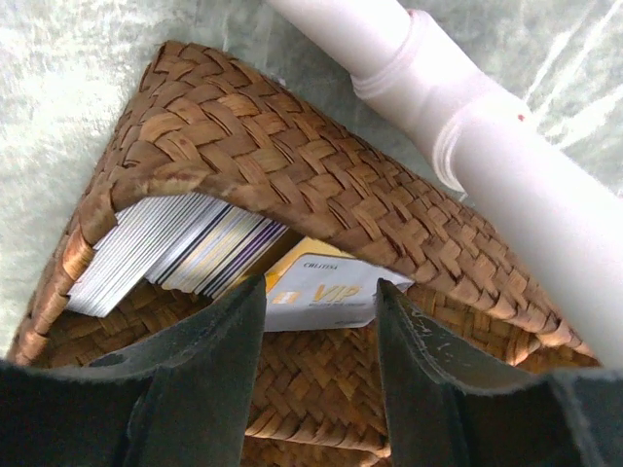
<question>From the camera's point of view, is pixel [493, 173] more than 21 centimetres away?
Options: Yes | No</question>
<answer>No</answer>
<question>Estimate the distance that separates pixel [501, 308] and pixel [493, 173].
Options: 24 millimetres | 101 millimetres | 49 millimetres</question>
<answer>49 millimetres</answer>
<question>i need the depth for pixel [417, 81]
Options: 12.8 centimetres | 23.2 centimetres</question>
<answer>12.8 centimetres</answer>
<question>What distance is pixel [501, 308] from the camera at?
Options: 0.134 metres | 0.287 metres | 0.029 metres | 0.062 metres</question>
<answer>0.134 metres</answer>
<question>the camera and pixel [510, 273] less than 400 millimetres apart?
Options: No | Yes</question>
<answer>Yes</answer>
